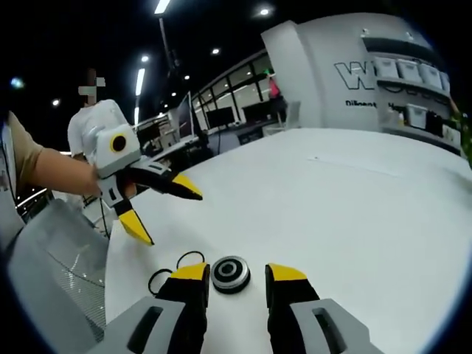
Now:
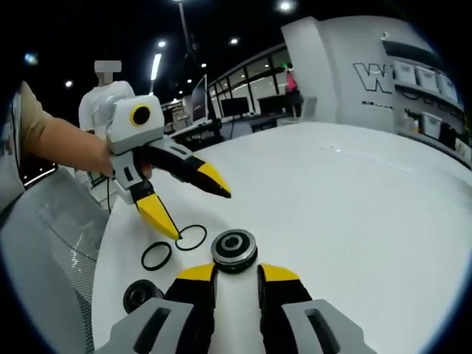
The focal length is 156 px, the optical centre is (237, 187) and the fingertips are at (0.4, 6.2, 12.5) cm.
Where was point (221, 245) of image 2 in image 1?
[218, 272]
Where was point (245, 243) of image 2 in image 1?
[239, 268]
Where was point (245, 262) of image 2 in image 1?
[240, 284]
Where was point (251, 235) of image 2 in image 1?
[243, 261]
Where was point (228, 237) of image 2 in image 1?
[224, 264]
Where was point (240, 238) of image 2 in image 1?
[234, 265]
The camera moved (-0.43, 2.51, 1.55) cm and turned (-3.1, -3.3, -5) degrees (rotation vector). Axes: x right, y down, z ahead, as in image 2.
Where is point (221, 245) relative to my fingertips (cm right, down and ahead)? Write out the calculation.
Same point in image 1: (218, 272)
Lens distortion: too large to triangulate
Depth ~ 13.3 cm
Right of the camera ~ -1.4 cm
Down from the camera ~ 5.3 cm
Offset = (right, down, depth) - fingertips = (-1.4, 5.3, 13.3) - (0.4, 6.2, 12.5) = (-1.8, -0.9, 0.8) cm
Between the fingers? maybe
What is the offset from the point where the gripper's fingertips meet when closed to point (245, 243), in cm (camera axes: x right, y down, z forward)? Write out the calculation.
Same point in image 1: (239, 268)
Lens distortion: too large to triangulate
Depth ~ 13.2 cm
Right of the camera ~ 0.7 cm
Down from the camera ~ 4.9 cm
Offset = (right, down, depth) - fingertips = (0.7, 4.9, 13.2) - (0.4, 6.2, 12.5) = (0.3, -1.3, 0.7) cm
Between the fingers? maybe
